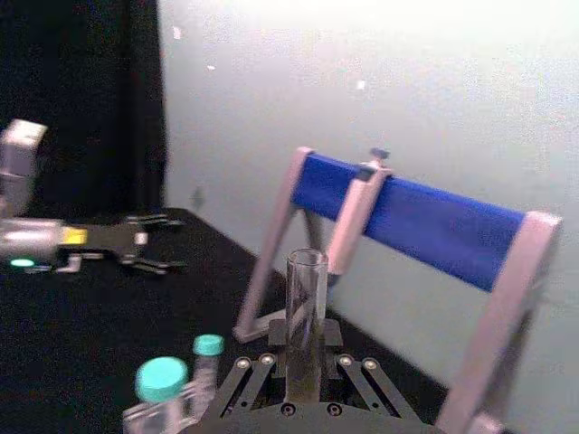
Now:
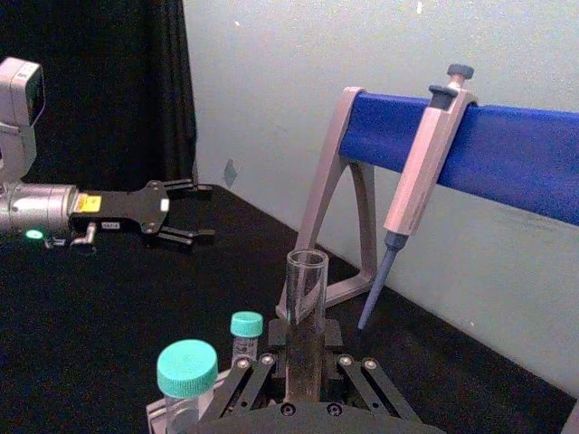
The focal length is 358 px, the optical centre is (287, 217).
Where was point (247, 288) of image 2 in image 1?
[210, 312]
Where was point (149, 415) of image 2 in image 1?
[127, 417]
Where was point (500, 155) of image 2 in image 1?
[406, 218]
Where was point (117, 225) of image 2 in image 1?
[97, 256]
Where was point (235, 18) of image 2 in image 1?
[208, 63]
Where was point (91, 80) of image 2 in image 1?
[67, 107]
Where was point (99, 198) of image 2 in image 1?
[82, 232]
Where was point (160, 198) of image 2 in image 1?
[137, 232]
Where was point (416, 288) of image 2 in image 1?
[356, 314]
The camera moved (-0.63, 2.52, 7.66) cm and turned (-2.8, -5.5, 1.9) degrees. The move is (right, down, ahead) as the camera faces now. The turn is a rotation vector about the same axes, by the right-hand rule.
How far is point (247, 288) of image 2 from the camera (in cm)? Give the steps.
Same point in image 1: (210, 312)
Lens distortion: small
Without the rotation = (210, 312) rotated by (2.8, 5.5, -1.9) degrees = (249, 294)
Shift in y = 294 - 288 = 6 px, too small to triangulate
Estimated depth ~ 49.6 cm
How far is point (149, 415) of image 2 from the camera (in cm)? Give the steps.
Same point in image 1: (127, 417)
Lens distortion: small
Without the rotation = (127, 417) rotated by (2.8, 5.5, -1.9) degrees = (176, 392)
Shift in x = 176 - 149 = 27 px
Pixels from centre = 176 - 287 = -111 px
Depth = (focal length * move right - pixels from centre * move ahead) / shift = (358 * (-0.63) - (-111) * 7.66) / 27 = (-225.54 - (-850.26)) / 27 = 624.72 / 27 = 23.1 cm
